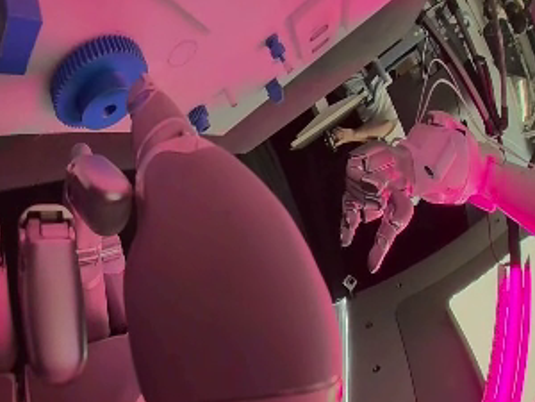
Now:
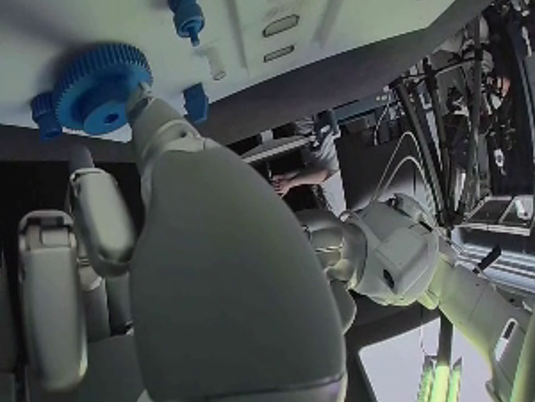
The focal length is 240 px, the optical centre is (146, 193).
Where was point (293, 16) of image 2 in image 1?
[324, 25]
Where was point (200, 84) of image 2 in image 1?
[276, 78]
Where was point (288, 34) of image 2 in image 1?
[324, 34]
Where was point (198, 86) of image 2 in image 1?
[275, 80]
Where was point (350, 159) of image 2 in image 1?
[402, 102]
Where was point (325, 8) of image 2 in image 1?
[341, 11]
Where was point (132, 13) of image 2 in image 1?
[249, 52]
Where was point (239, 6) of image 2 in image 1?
[298, 33]
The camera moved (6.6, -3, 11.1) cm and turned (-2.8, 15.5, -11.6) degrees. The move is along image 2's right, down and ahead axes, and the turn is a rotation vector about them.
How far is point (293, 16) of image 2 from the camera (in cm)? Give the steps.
Same point in image 1: (324, 25)
Lens distortion: too large to triangulate
Depth by eye ~ 11.0 cm
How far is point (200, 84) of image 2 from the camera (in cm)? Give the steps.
Same point in image 1: (276, 78)
Lens distortion: too large to triangulate
Depth by eye ~ 19.5 cm
